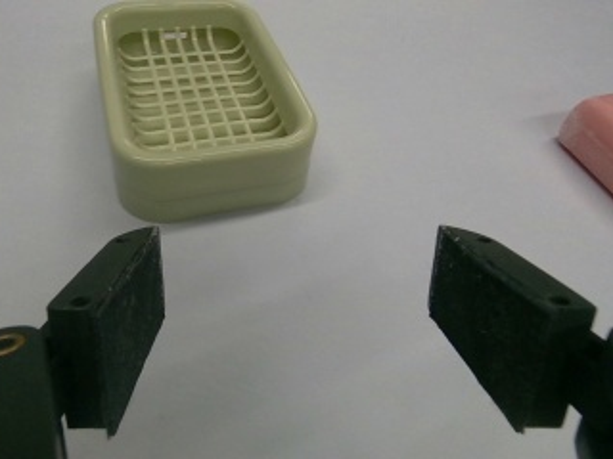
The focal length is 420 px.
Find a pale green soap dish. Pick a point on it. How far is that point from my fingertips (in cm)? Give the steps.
Where the fingertips would meet: pixel (290, 257), depth ≈ 11.4 cm
Pale green soap dish: pixel (211, 115), depth ≈ 19.6 cm
Ahead = object depth - fingertip depth = 19.6 - 11.4 = 8.2 cm
Right of the fingertips ≈ -3.0 cm
Down from the fingertips ≈ -6.1 cm
Total distance = √(ahead² + right² + down²) = √(8.2² + (-3.0)² + (-6.1)²) = 10.7 cm
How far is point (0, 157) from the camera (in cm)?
18.8
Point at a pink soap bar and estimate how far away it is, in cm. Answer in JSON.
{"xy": [612, 127], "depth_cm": 20.6}
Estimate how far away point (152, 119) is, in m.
0.188
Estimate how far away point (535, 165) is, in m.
0.220
